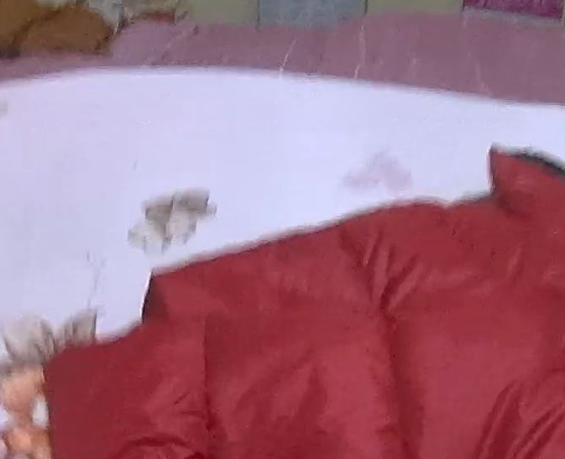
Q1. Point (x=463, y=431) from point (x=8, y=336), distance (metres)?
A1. The distance is about 0.175 metres.

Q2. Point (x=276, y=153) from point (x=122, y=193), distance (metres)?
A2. The distance is about 0.091 metres.

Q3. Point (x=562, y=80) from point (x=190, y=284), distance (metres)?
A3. The distance is about 1.325 metres.

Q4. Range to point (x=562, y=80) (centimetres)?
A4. I'd estimate 130.6 centimetres.

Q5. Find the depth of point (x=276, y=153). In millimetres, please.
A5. 361 millimetres, roughly.

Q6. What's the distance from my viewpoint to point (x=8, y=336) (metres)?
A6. Estimated at 0.231 metres.

